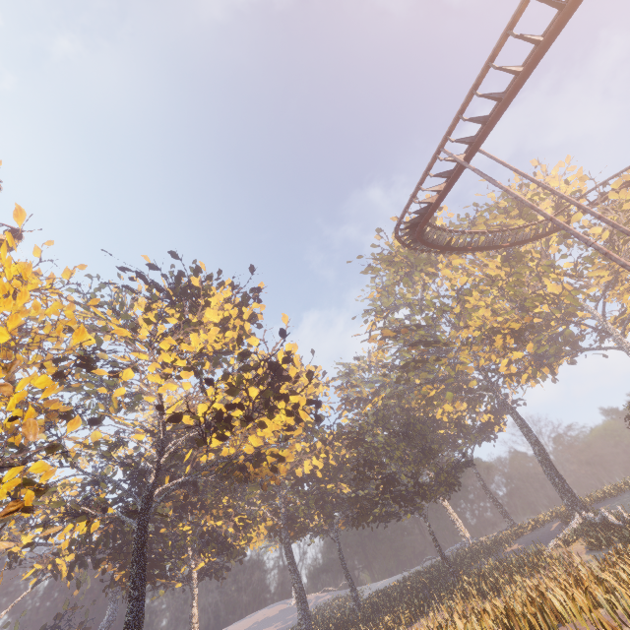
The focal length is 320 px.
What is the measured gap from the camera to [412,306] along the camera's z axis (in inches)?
1353

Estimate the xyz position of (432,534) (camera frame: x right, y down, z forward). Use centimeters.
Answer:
(1225, 2281, 3281)

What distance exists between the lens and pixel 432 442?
3719 cm

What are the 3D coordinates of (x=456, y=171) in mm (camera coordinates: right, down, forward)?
(6681, -6774, 14898)

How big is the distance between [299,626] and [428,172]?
4517 centimetres

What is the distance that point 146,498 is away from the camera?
20.2 metres

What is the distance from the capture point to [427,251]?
25.5 metres

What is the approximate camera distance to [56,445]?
8438mm

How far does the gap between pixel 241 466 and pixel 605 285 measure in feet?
134

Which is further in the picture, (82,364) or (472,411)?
(472,411)

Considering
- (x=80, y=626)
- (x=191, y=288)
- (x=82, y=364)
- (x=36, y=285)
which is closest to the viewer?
(x=36, y=285)

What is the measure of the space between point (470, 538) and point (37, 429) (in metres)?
58.7

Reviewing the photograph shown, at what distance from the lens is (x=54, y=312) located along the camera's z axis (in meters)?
9.11

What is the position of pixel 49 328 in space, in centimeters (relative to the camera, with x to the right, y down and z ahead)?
(-865, 43, 1027)

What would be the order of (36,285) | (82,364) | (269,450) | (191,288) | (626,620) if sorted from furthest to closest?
(191,288), (269,450), (82,364), (626,620), (36,285)

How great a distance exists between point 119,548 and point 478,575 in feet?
116

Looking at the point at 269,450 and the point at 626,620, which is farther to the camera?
the point at 269,450

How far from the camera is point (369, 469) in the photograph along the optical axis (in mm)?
33500

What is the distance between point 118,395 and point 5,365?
43.8 feet

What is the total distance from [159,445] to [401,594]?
34484 millimetres

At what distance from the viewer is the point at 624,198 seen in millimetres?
25797

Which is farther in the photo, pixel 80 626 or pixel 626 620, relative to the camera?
pixel 80 626

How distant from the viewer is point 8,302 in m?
7.69
